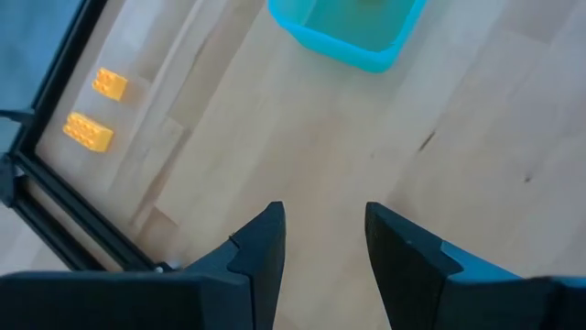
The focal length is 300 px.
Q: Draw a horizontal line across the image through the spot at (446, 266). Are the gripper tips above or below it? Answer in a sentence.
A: In the image, the gripper tips are above the spot at (446, 266).
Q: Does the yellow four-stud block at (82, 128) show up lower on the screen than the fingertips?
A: No.
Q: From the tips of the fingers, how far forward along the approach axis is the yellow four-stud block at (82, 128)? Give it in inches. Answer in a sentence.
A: Counting only the direction the gripper points, the yellow four-stud block at (82, 128) is ahead of the jaw tips by 11.6 inches.
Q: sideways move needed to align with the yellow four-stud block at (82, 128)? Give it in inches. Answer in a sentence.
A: To line the gripper up with the yellow four-stud block at (82, 128), it needs to move 11.8 inches to the left.
